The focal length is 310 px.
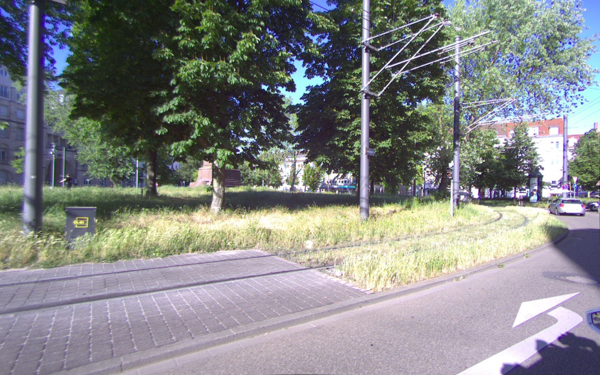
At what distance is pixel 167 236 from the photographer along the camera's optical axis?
24.1 feet

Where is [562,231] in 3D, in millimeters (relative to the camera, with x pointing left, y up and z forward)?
(-10699, -1648, 12626)

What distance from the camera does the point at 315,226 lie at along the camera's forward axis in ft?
32.5

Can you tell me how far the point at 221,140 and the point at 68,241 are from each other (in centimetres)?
498

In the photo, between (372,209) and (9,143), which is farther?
(9,143)

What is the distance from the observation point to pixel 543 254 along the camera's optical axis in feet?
25.4

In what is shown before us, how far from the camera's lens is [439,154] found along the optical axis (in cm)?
2915

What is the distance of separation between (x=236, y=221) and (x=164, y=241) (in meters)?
2.98

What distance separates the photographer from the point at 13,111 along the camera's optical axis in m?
59.3

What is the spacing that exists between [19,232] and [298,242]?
6.11m

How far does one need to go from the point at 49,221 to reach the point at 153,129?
4.10 m

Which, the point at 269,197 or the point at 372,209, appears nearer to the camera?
the point at 372,209

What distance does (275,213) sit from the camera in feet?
40.4

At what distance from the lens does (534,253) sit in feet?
25.8

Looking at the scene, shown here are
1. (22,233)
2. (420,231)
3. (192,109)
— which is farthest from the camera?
(420,231)

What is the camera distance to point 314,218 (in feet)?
35.9

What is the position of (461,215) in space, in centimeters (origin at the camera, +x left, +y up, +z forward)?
(-817, -126, 1584)

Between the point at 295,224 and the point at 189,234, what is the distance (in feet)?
10.7

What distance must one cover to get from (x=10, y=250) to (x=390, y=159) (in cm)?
1704

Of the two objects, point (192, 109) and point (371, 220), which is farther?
point (371, 220)

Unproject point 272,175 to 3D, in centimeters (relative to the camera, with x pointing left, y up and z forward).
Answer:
(675, 317, 6989)

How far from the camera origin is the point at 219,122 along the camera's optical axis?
463 inches

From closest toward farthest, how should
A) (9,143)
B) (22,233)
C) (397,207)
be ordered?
(22,233)
(397,207)
(9,143)
